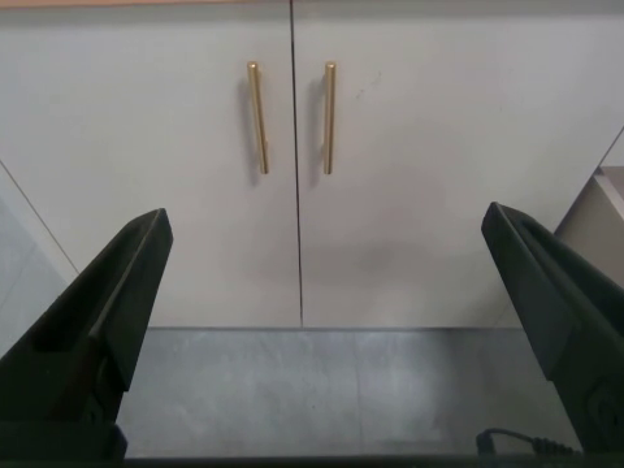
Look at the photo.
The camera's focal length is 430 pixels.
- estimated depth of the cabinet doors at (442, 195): 58 cm
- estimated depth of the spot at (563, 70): 45 cm
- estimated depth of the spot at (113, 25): 40 cm
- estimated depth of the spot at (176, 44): 42 cm
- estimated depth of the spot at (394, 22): 40 cm
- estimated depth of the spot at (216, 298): 78 cm
